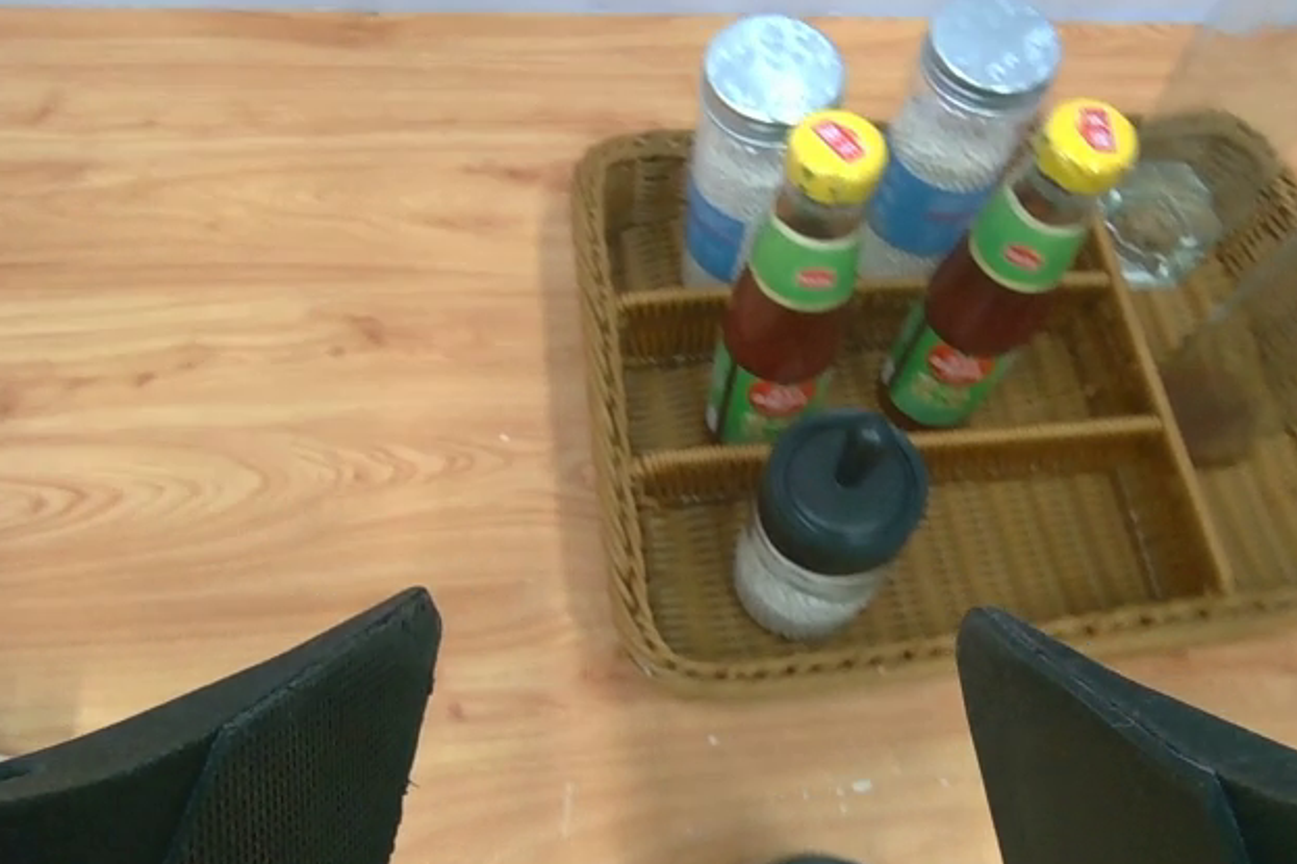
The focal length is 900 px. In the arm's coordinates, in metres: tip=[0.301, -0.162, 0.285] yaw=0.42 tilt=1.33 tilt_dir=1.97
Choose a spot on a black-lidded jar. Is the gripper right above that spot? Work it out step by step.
Black-lidded jar: at (844, 479)
Where the gripper would land: (650, 816)
Gap right in the picture: about 0.061 m
Gap up in the picture: about 0.103 m
Picture right, in the arm's axes = (cos(yaw), sin(yaw)) = (cos(0.42), sin(0.42)) = (0.913, 0.408)
Picture up, in the arm's axes = (-sin(yaw), cos(yaw)) = (-0.408, 0.913)
Move = gap right * picture right + gap up * picture up = 0.061 * (0.913, 0.408) + 0.103 * (-0.408, 0.913) = (0.014, 0.119) m
New position = tip + move = (0.301, -0.162) + (0.014, 0.119) = (0.315, -0.043) m
Distance to move = sqrt(0.014^2 + 0.119^2) = 0.120 m
Lined up (within 0.02 m)? 0.120 >= 0.02, so no
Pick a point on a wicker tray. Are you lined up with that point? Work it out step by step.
Wicker tray: at (1143, 552)
Where the gripper would land: (650, 816)
Gap right in the picture: about 0.242 m
Gap up in the picture: about 0.130 m
Picture right, in the arm's axes = (cos(yaw), sin(yaw)) = (cos(0.42), sin(0.42)) = (0.913, 0.408)
Picture up, in the arm's axes = (-sin(yaw), cos(yaw)) = (-0.408, 0.913)
Move = gap right * picture right + gap up * picture up = 0.242 * (0.913, 0.408) + 0.130 * (-0.408, 0.913) = (0.168, 0.217) m
New position = tip + move = (0.301, -0.162) + (0.168, 0.217) = (0.469, 0.055) m
Distance to move = sqrt(0.168^2 + 0.217^2) = 0.274 m
Lined up (within 0.02 m)? 0.274 >= 0.02, so no
